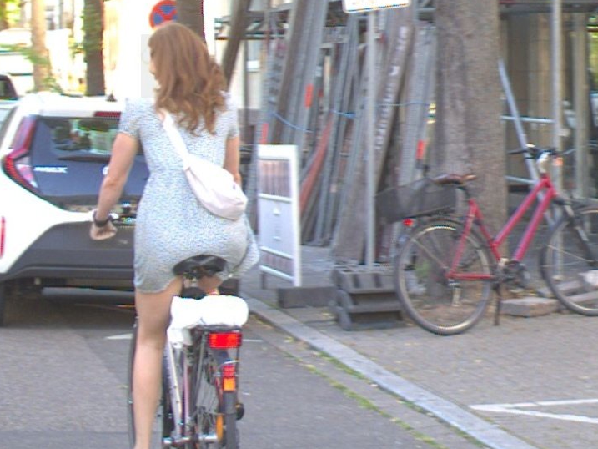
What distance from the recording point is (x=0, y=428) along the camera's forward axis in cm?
1298

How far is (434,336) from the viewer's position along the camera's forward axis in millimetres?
17733

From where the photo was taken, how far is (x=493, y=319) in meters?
17.5

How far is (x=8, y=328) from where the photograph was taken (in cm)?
1846

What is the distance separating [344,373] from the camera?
634 inches

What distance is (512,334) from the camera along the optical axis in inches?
694

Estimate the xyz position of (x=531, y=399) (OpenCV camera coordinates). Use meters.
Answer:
(1.18, 0.88, 14.46)

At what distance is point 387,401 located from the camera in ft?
48.0

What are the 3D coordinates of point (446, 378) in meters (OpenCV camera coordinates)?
(0.80, 0.83, 15.50)

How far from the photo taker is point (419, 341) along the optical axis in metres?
17.5

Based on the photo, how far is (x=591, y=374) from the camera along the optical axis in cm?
1533
